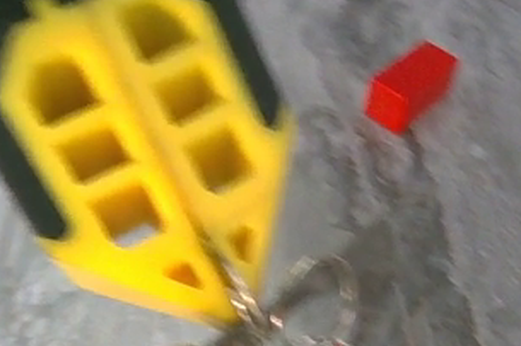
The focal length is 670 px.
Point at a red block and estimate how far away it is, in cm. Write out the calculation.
Pixel: (415, 82)
Edge pixels: (371, 119), (447, 53)
Size in pixels = √((447 − 371)² + (119 − 53)²) = 101 px
Physical size ≈ 6.7 cm
Depth = focal length × physical size ÷ size in pixels = 670 × 6.7 ÷ 101 = 44.4 cm
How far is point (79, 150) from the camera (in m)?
0.114
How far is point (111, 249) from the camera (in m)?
0.114
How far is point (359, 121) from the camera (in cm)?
43.6
